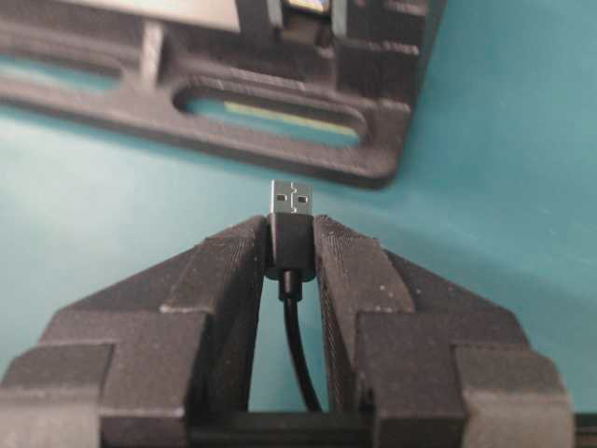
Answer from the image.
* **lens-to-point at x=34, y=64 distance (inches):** 11
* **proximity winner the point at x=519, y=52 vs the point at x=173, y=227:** point at x=173, y=227
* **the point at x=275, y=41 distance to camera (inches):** 9
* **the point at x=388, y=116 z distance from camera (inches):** 10
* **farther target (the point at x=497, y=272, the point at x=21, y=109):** point at x=21, y=109
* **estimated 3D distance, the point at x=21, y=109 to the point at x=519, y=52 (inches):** 9
